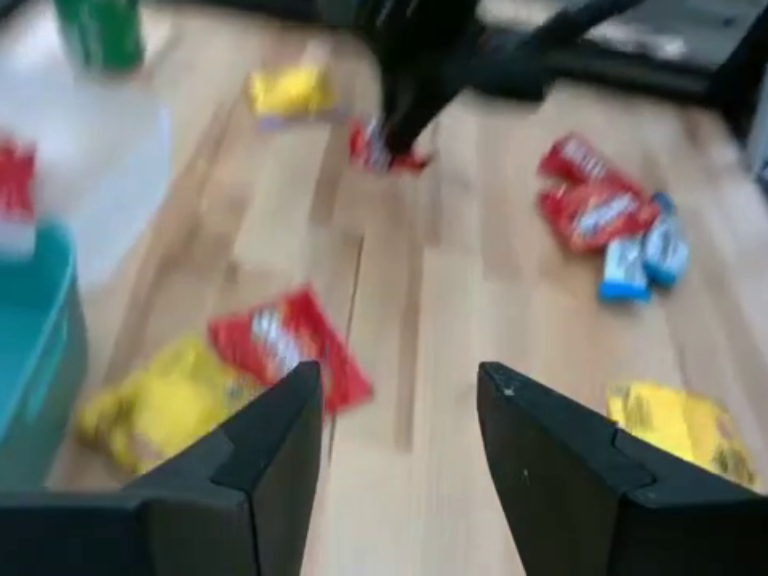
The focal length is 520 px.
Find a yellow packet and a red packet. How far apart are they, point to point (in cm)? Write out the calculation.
Yellow packet: at (672, 416), depth ≈ 30.8 cm
Red packet: at (280, 335), depth ≈ 31.0 cm
Difference in the image plane ≈ 24.0 cm
Depth difference = 31.0 − 30.8 = 0.2 cm
Distance = √(difference in the image plane² + depth difference²) = √(24.0² + 0.2²) = 24.0 cm
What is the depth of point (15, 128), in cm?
38.5
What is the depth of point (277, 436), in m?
0.072
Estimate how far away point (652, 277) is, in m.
0.392
